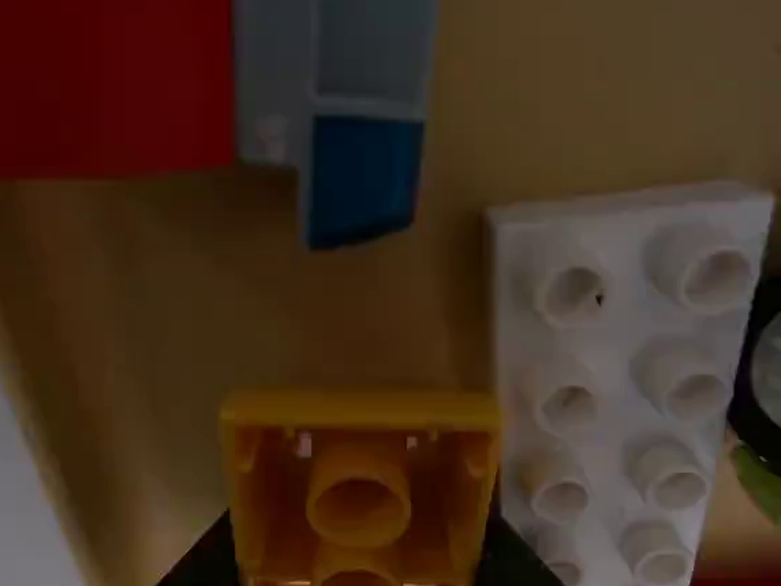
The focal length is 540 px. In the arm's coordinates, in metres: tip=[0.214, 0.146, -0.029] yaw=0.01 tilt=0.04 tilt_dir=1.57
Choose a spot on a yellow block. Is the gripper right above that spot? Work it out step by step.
Yellow block: at (358, 450)
Spot straight below the gripper: (358, 518)
Gap right in the picture ≈ 0.000 m
Gap up in the picture ≈ 0.029 m
Picture right, in the arm's axes = (cos(yaw), sin(yaw)) = (cos(0.01), sin(0.01)) = (1.000, 0.010)
Picture up, in the arm's axes = (-sin(yaw), cos(yaw)) = (-0.010, 1.000)
Move = gap right · picture right + gap up · picture up = 0.000 · (1.000, 0.010) + 0.029 · (-0.010, 1.000) = (0.000, 0.029) m
Goal = tip + move = (0.214, 0.146) + (0.000, 0.029) = (0.214, 0.175) m
Length of the move = √(0.000² + 0.029²) = 0.029 m
Lined up (within 0.02 m)? 0.029 ≥ 0.02, so no
